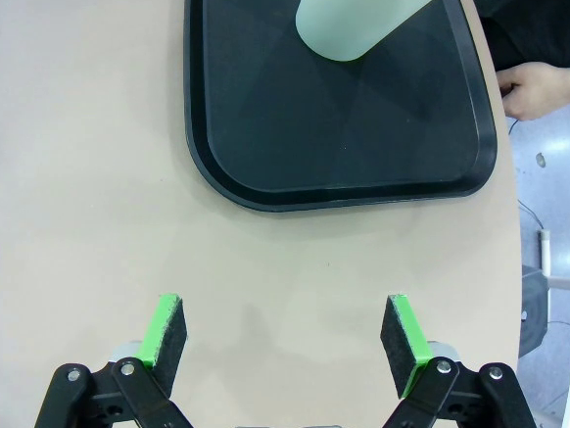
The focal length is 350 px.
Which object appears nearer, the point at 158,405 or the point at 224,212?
the point at 158,405

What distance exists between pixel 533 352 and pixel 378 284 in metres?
1.688

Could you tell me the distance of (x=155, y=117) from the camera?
0.778 feet

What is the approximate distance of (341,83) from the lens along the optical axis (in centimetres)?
26.7

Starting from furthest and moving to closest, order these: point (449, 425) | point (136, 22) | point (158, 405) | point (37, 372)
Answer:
point (449, 425) → point (136, 22) → point (37, 372) → point (158, 405)

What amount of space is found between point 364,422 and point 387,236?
16.1cm

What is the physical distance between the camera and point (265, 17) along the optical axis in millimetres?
256

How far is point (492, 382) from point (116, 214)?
234mm

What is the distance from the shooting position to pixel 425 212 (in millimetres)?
283

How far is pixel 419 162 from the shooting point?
0.280 meters

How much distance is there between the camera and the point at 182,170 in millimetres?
240

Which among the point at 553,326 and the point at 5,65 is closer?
the point at 5,65

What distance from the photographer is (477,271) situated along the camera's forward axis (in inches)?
11.59

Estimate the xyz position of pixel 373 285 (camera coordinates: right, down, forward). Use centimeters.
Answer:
(6.9, 5.6, 26.8)

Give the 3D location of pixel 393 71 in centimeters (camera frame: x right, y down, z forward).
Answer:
(9.3, -12.4, 28.0)

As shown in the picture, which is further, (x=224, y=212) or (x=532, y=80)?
(x=532, y=80)

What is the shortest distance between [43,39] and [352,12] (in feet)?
0.792

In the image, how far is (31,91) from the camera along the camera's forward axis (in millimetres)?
215

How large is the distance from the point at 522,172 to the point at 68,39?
5.748 feet

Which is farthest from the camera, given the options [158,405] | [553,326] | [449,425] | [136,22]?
[553,326]

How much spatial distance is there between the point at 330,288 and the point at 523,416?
19.7cm

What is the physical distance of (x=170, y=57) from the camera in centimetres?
24.2

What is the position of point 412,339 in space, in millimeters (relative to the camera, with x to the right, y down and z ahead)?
(40, 39, 102)
